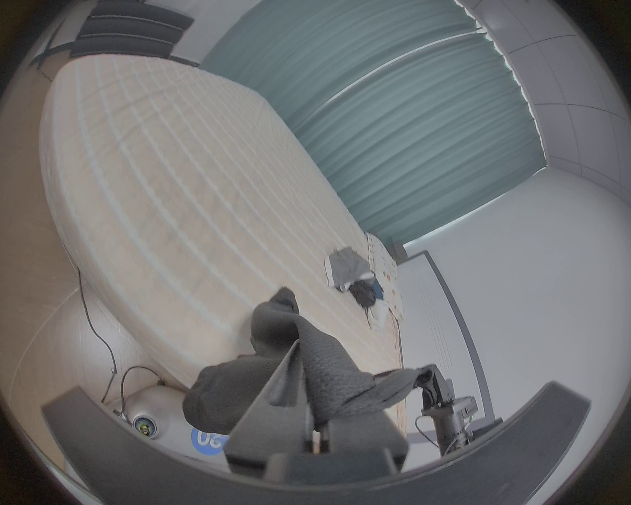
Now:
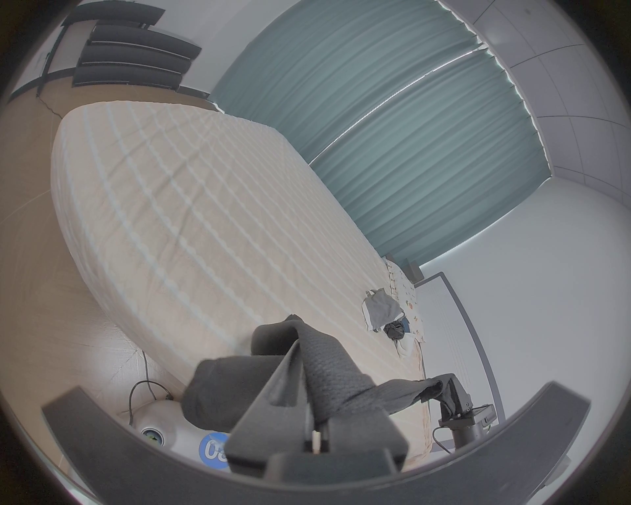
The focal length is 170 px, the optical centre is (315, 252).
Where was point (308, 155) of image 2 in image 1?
[293, 122]
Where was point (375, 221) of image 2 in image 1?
[359, 194]
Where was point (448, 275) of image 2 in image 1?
[433, 254]
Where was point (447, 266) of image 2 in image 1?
[432, 245]
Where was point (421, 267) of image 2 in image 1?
[405, 246]
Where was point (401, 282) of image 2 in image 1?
[380, 254]
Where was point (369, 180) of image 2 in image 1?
[354, 149]
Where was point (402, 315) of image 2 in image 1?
[372, 276]
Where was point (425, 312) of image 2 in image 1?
[405, 289]
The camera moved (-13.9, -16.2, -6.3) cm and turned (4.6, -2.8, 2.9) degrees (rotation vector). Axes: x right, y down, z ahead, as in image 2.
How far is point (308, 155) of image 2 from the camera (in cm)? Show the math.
Same point in image 1: (293, 122)
Lens distortion: too large to triangulate
Estimated depth ~ 163.8 cm
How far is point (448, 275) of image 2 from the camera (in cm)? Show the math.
Same point in image 1: (433, 254)
Lens distortion: too large to triangulate
Estimated depth ~ 142.1 cm
